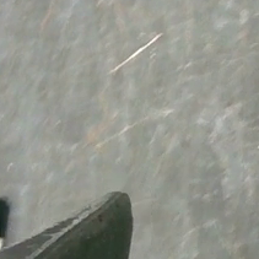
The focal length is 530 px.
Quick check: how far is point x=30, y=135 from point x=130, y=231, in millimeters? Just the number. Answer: 461
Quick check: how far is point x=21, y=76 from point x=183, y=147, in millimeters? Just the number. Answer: 224
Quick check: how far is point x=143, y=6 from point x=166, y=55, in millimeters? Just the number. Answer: 82
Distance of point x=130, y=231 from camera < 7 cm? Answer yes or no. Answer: No.
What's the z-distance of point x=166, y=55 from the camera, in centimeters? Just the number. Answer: 58.4
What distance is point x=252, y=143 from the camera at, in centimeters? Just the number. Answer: 49.3
